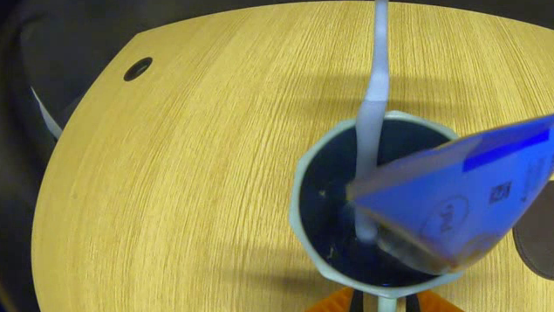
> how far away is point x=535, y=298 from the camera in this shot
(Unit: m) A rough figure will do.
0.12 m
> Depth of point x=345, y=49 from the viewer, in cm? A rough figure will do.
33 cm
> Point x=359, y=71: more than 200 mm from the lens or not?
Yep
